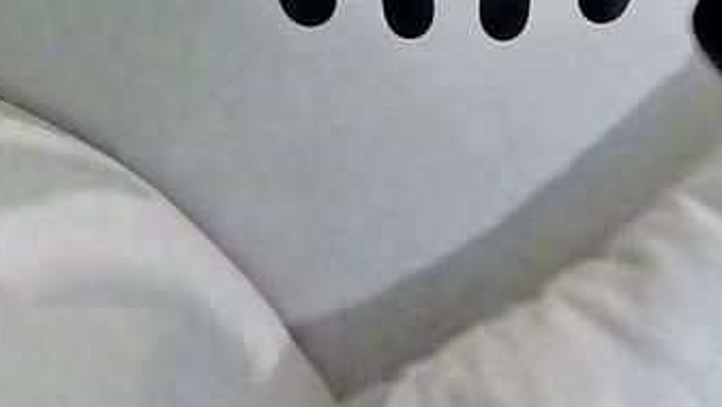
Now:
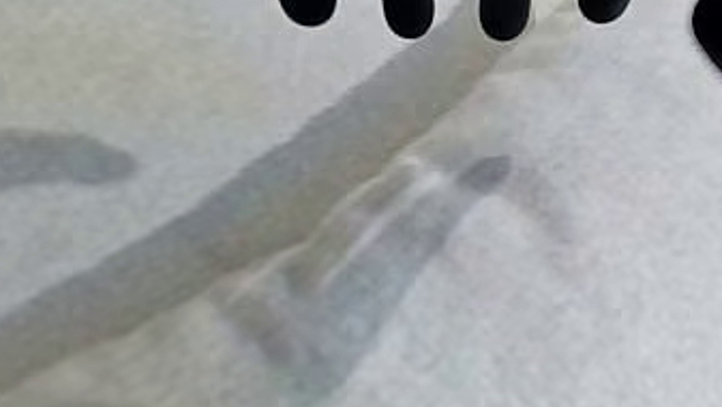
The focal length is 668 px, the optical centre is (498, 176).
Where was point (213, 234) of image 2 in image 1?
[513, 235]
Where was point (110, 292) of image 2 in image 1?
[444, 277]
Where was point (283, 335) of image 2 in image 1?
[620, 319]
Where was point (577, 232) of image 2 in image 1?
out of view
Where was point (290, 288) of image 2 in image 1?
[617, 286]
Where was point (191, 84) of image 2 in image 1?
[497, 125]
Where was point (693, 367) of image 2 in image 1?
out of view
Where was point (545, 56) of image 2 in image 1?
out of view
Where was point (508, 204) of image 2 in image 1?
out of view
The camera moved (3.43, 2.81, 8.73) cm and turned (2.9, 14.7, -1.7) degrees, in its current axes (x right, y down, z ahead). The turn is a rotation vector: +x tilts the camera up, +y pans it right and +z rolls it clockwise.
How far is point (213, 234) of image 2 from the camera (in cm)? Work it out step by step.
In image 1: (513, 235)
Lens distortion: small
Corrected for the turn = (513, 235) rotated by (-2.9, -14.7, 1.7) degrees = (336, 269)
Shift in x = 336 - 213 = 123 px
Pixels from centre = 336 - 498 = -162 px
Depth = (focal length * move right - pixels from centre * move ahead) / shift = (668 * 3.43 - (-162) * 8.73) / 123 = (2291.24 - (-1414.26)) / 123 = 3705.5 / 123 = 30.1 cm
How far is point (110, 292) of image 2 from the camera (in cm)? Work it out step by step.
In image 1: (444, 277)
Lens distortion: small
Corrected for the turn = (444, 277) rotated by (-2.9, -14.7, 1.7) degrees = (259, 314)
Shift in x = 259 - 110 = 149 px
Pixels from centre = 259 - 498 = -239 px
Depth = (focal length * move right - pixels from centre * move ahead) / shift = (668 * 3.43 - (-239) * 8.73) / 149 = (2291.24 - (-2086.47)) / 149 = 4377.71 / 149 = 29.4 cm
